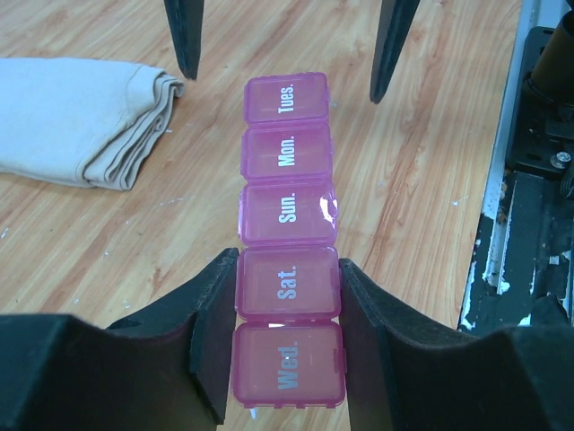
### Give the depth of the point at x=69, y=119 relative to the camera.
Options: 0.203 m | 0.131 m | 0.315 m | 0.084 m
0.315 m

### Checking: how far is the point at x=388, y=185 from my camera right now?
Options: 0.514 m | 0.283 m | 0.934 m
0.283 m

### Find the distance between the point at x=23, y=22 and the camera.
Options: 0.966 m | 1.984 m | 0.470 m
0.470 m

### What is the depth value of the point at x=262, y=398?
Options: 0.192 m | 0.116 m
0.116 m

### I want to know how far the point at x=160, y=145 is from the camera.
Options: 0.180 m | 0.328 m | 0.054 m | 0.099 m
0.328 m

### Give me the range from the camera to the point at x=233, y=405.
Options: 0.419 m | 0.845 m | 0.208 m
0.208 m

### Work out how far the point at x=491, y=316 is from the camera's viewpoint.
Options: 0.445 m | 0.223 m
0.223 m

